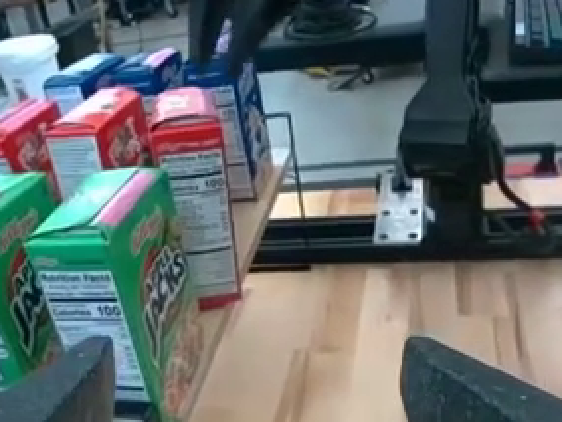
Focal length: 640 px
How far is the surface at (177, 391) from where the picture was taken?
Approx. 31.3 centimeters.

Depth of the surface at (477, 131) from the viewer?
Approx. 63.5 centimeters.

Please verify whether the lens is less than 230 centimeters from the surface at (297, 52).
Yes.

